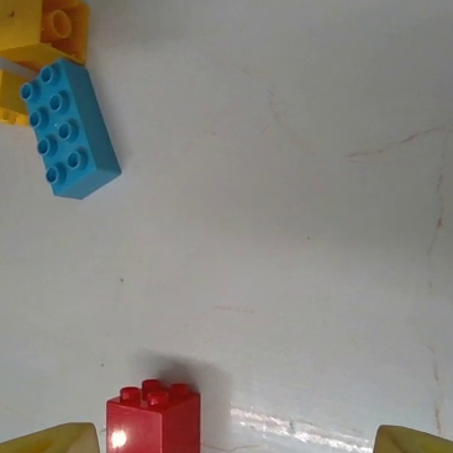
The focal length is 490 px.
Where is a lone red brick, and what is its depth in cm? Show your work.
Pixel: (154, 440)
Opposite edges: (106, 438), (200, 438)
Size in the image = 200 - 106 = 94 px
Physical size ≈ 4.3 cm
Depth = focal length · physical size / size in the image = 490 · 4.3 / 94 = 22.4 cm
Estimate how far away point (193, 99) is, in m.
0.230
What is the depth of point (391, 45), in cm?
18.7
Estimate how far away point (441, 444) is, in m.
0.083
